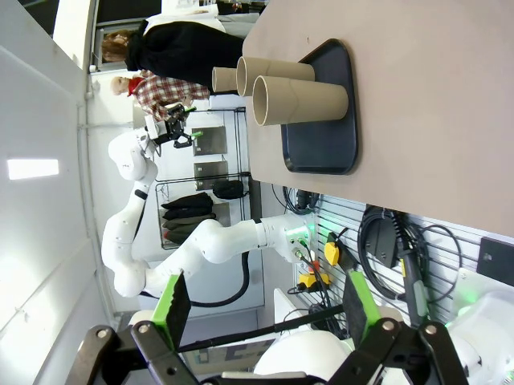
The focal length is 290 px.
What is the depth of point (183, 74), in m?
1.786
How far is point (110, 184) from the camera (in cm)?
403.7
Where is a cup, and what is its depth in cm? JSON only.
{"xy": [284, 100], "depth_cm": 44.2}
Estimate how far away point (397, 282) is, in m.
0.611
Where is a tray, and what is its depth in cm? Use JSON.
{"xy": [316, 147], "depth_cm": 63.0}
